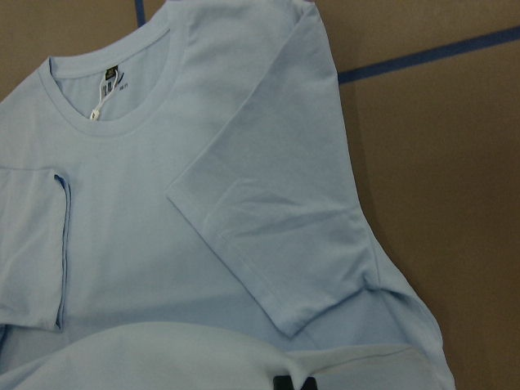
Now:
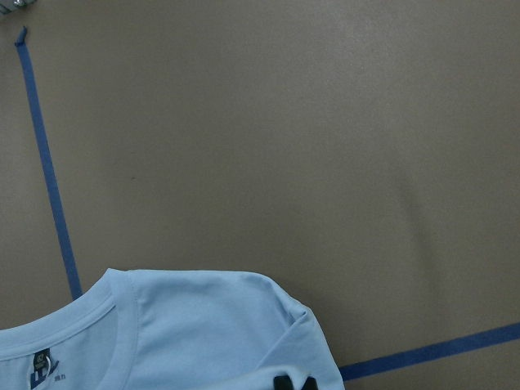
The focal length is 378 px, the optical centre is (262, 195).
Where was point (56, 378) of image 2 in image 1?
[121, 87]
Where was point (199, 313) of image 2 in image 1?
[232, 32]
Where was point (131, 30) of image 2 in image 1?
out of view
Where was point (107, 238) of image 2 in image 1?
out of view
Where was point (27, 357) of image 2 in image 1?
[101, 73]
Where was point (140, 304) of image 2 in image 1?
[188, 26]
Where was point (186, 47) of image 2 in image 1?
out of view
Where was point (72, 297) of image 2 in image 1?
[138, 25]
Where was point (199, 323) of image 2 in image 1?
[232, 39]
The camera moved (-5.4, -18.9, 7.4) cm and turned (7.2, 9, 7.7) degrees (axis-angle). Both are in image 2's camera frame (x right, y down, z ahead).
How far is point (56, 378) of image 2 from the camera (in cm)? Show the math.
Same point in image 1: (121, 87)
Lens distortion: small
Without the rotation = (121, 87) rotated by (-7.2, -9, -7.7) degrees = (42, 155)
Disparity in y = 155 − 378 = -223 px
Pixels from centre = 155 − 195 = -40 px
Depth = (focal length × move down − pixels from centre × move ahead) / disparity = (378 × (-18.9) − (-40) × 7.4) / (-223) = (-7144.2 − (-296)) / (-223) = -6848.2 / (-223) = 30.7 cm
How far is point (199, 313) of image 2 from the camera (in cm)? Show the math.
Same point in image 1: (232, 32)
Lens distortion: small
Without the rotation = (232, 32) rotated by (-7.2, -9, -7.7) degrees = (155, 91)
Disparity in y = 91 − 313 = -222 px
Pixels from centre = 91 − 195 = -104 px
Depth = (focal length × move down − pixels from centre × move ahead) / disparity = (378 × (-18.9) − (-104) × 7.4) / (-222) = (-7144.2 − (-769.6)) / (-222) = -6374.6 / (-222) = 28.7 cm
